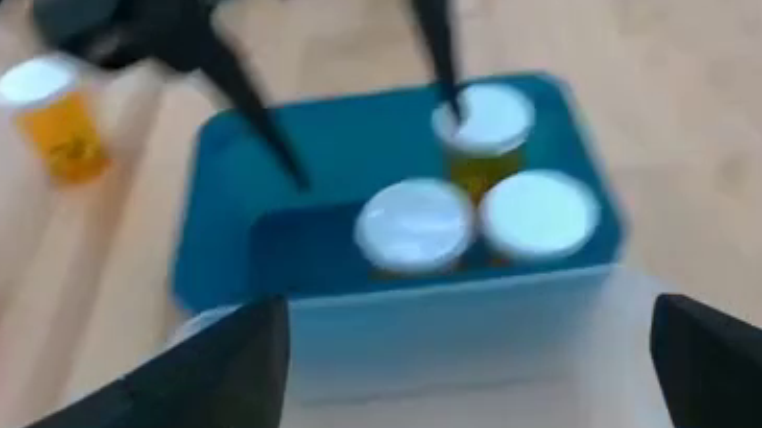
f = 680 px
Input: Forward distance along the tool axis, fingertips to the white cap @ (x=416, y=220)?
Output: 16.1cm
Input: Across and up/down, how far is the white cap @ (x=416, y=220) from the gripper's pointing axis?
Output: left by 0.6cm, then down by 4.8cm
